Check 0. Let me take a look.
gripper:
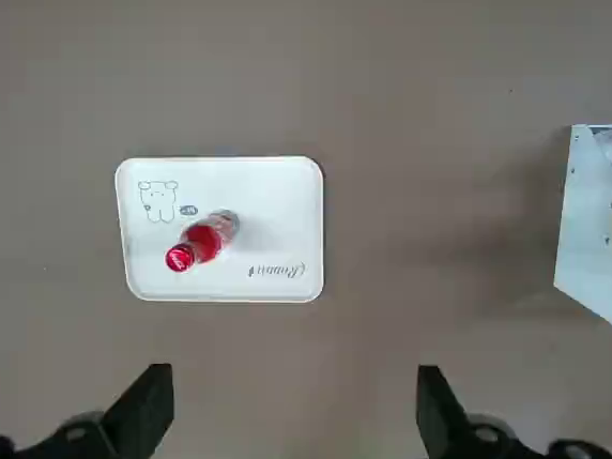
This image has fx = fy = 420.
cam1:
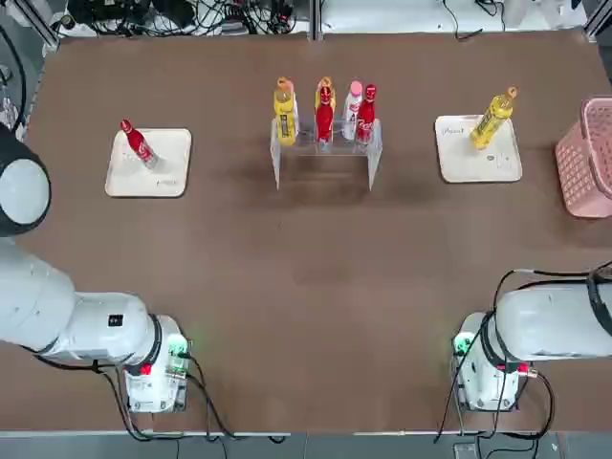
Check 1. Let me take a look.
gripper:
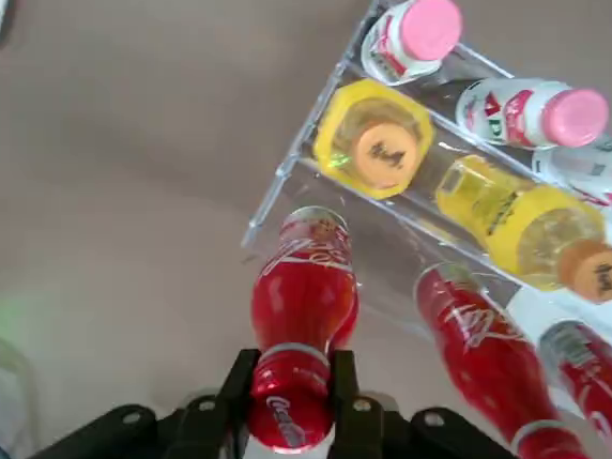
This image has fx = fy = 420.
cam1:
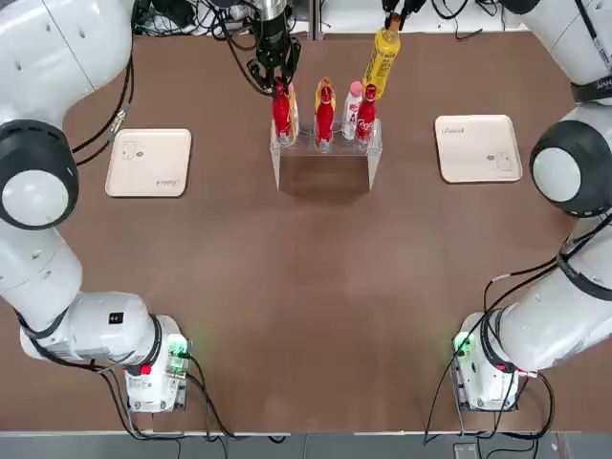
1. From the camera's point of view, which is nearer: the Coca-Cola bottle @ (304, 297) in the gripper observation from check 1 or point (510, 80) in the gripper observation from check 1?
The Coca-Cola bottle @ (304, 297) in the gripper observation from check 1, I think.
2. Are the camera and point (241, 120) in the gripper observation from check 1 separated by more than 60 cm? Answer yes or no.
no
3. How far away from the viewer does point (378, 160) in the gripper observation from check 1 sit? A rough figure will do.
Depth: 19 cm.
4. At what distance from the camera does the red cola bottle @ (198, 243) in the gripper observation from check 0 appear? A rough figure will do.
Close to 49 cm.
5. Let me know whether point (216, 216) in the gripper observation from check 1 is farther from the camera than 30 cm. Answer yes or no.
yes
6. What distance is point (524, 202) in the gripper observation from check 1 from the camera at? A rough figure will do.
Somewhere near 25 cm.
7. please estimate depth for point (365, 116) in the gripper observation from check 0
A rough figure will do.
About 58 cm.
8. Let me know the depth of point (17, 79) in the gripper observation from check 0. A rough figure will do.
Looks like 61 cm.
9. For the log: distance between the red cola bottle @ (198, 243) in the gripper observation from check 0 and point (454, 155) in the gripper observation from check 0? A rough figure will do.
I'd say 37 cm.
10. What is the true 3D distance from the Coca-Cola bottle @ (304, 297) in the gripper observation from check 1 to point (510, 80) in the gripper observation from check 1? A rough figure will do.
Roughly 32 cm.
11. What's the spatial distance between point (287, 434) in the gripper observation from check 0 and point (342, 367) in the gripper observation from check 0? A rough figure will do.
That's roughly 16 cm.
